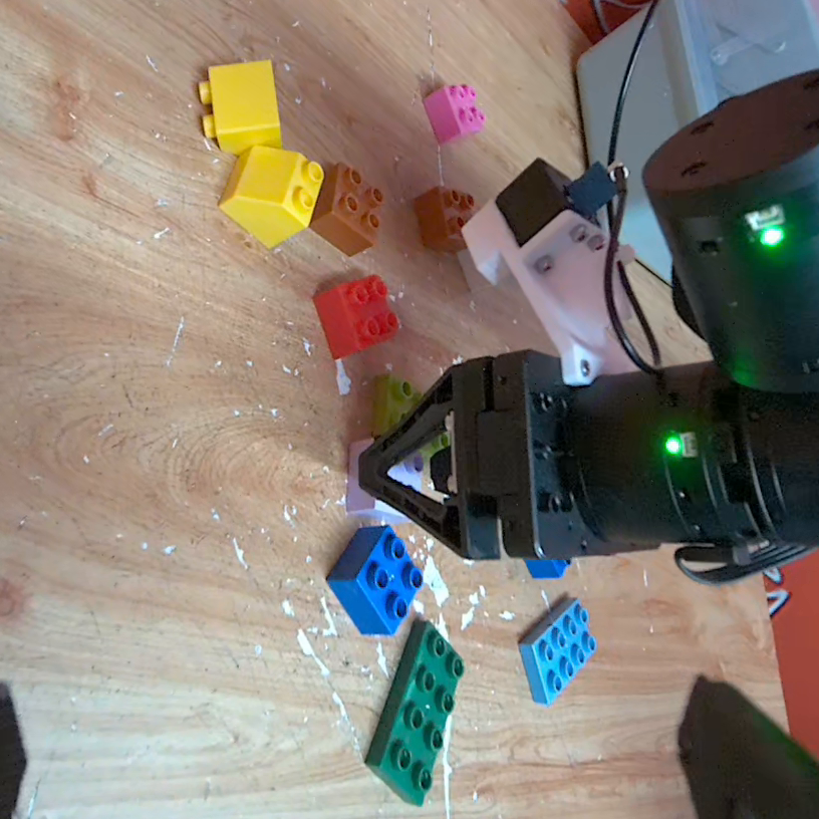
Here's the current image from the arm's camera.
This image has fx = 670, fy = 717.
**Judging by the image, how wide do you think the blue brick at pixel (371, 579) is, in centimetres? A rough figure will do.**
4

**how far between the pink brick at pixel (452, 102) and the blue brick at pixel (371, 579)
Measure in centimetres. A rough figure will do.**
29

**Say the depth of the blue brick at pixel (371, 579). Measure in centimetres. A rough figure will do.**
29

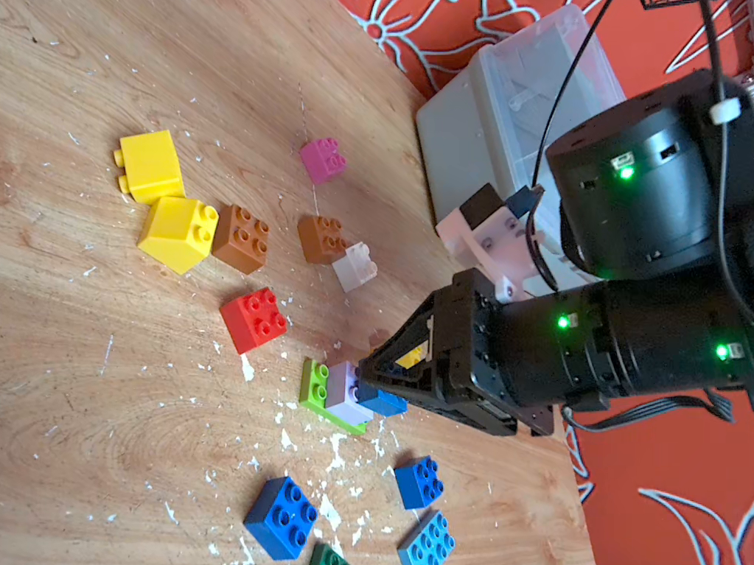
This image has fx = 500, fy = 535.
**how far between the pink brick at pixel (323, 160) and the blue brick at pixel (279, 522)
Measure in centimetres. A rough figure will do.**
29

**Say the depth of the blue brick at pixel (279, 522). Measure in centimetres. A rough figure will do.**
28

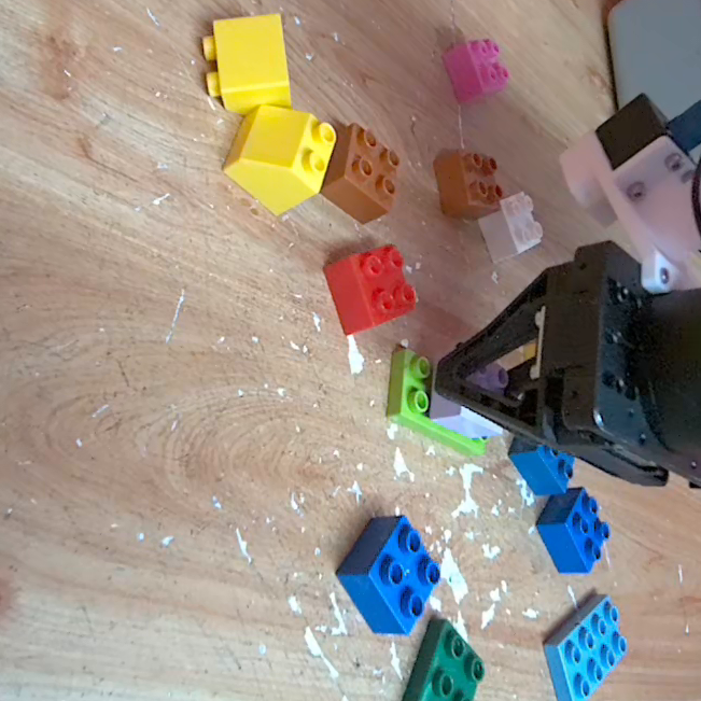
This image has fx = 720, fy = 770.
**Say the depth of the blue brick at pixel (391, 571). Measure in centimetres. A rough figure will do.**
30

